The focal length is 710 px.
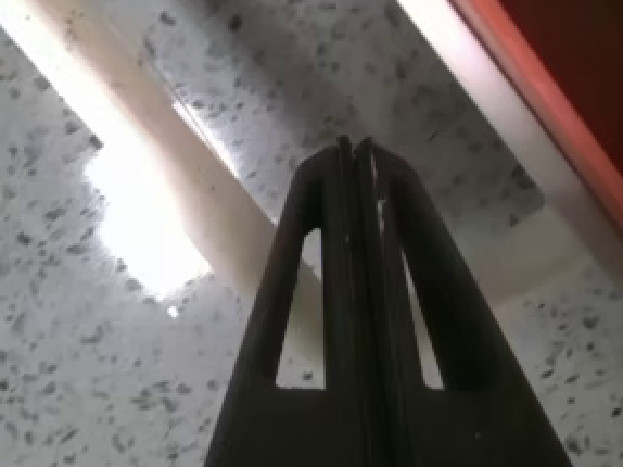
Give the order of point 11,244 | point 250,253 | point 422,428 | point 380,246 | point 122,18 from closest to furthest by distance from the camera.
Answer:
1. point 422,428
2. point 380,246
3. point 250,253
4. point 122,18
5. point 11,244

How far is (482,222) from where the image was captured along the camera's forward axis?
15.3 centimetres

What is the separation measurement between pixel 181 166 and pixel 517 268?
2.96 inches

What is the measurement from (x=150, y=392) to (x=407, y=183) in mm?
94

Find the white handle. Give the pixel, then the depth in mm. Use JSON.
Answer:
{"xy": [74, 51], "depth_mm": 114}

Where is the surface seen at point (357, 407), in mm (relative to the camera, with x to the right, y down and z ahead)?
(5, 20, 81)

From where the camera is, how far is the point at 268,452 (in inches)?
2.97

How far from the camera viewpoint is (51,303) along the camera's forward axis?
0.170 metres

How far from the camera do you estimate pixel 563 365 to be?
0.536 feet

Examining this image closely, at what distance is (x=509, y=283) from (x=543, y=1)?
5.8cm

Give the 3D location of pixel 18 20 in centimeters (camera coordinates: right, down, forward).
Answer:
(-4.8, -3.5, 11.3)

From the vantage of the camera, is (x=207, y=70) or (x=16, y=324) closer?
(x=207, y=70)

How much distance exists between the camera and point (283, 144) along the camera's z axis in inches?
5.94

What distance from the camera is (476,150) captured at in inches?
5.81

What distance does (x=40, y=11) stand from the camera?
0.112 meters

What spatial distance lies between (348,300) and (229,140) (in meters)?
0.068

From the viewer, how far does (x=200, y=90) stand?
0.148 m

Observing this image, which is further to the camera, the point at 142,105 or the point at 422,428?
the point at 142,105
